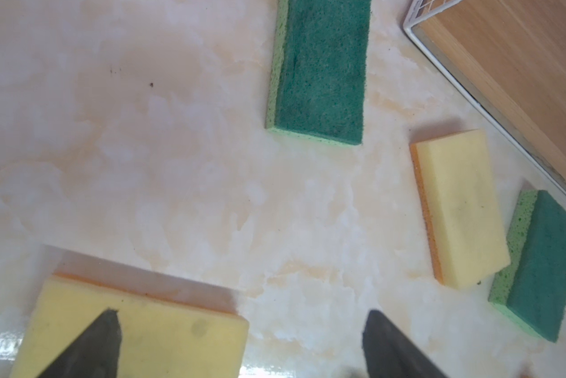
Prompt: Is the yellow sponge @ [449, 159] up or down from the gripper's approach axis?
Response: Down.

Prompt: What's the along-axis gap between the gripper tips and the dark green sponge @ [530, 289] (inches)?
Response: 5.1 in.

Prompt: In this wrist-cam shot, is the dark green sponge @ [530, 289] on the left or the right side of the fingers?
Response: Right.

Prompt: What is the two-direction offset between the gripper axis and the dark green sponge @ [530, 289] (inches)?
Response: Right by 10.5 in / down by 5.3 in.

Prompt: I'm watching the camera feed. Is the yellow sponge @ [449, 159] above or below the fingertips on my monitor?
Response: Above.

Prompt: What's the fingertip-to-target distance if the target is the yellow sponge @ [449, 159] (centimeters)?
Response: 24.1 cm.

